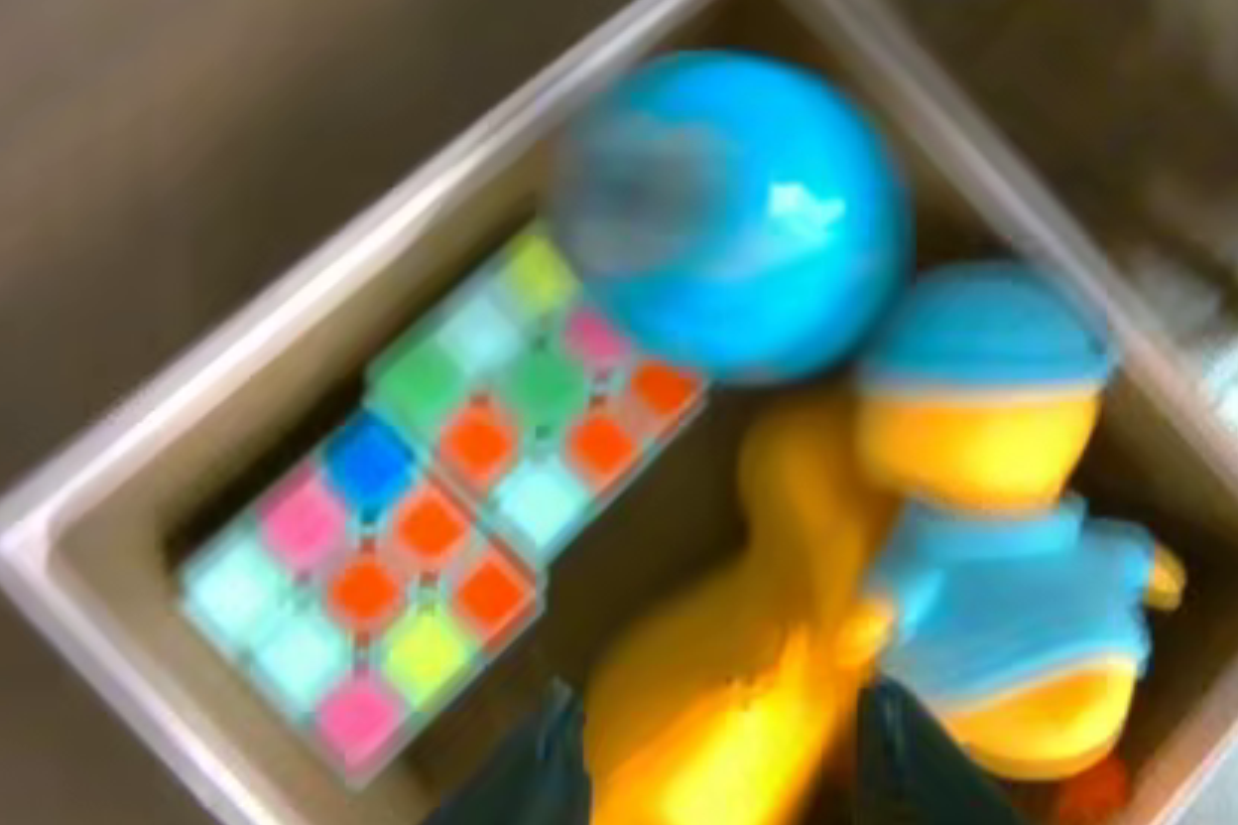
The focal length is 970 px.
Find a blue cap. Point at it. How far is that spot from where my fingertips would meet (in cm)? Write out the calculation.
Where the fingertips would meet: at (719, 735), depth ≈ 9.5 cm
Blue cap: at (986, 329), depth ≈ 19.5 cm
Ahead = object depth - fingertip depth = 19.5 - 9.5 = 10.0 cm
Right of the fingertips ≈ 5.3 cm
Down from the fingertips ≈ -4.7 cm
Total distance = √(ahead² + right² + down²) = √(10.0² + 5.3² + (-4.7)²) = 12.3 cm
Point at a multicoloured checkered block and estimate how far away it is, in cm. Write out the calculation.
Pixel: (525, 394)
Edge pixels: (442, 305), (623, 478)
Apparent size = √((623 - 442)² + (478 - 305)²) = 250 px
True size ≈ 5.7 cm
Distance = focal length × true size / apparent size = 970 × 5.7 / 250 = 22.1 cm
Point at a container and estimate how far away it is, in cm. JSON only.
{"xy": [93, 525], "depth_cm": 17.5}
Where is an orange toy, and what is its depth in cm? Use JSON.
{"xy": [721, 689], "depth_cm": 21.3}
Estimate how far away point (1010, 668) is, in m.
0.191
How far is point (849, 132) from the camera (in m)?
0.189
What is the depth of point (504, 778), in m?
0.073
